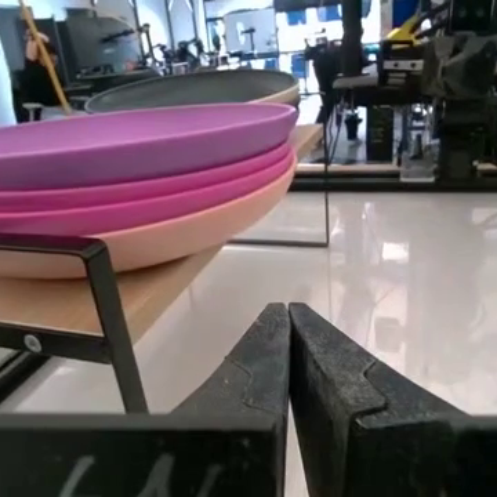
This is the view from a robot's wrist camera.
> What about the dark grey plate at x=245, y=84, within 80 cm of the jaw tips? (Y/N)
Y
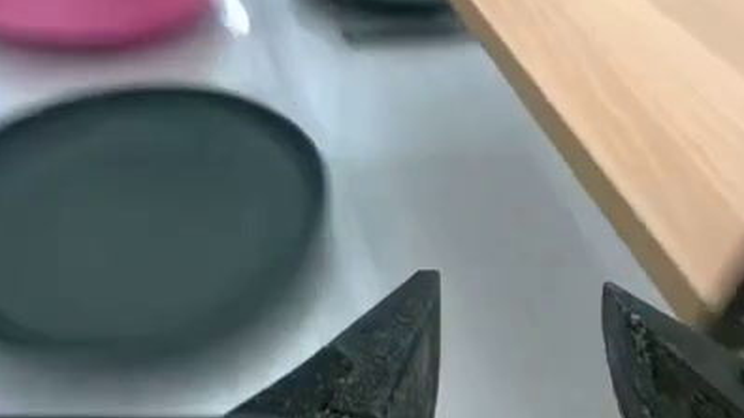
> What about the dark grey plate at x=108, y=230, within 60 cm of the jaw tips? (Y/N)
Y
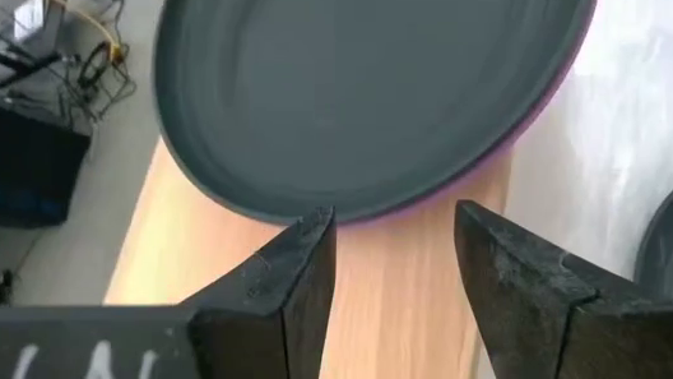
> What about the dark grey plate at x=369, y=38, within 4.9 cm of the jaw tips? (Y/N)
N
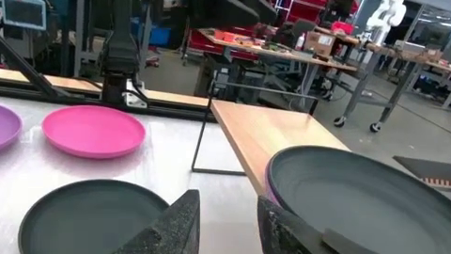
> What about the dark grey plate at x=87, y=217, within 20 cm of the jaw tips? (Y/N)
N
